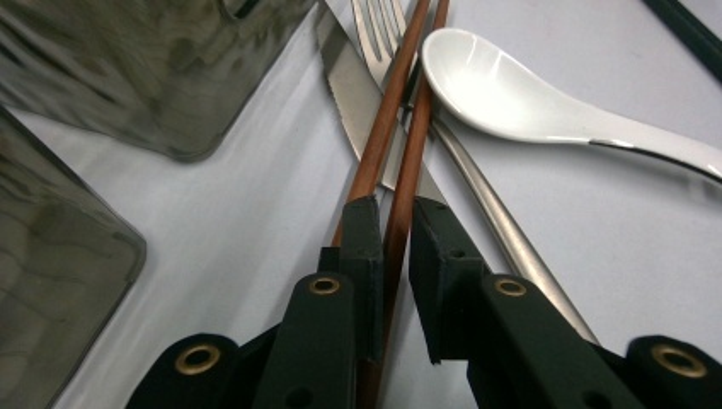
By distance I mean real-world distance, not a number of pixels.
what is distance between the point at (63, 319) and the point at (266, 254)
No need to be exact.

~5cm.

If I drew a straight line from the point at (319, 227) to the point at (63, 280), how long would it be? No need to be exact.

~7cm.

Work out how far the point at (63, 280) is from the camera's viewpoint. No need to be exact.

~8cm.

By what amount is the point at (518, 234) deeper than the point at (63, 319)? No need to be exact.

~3cm.

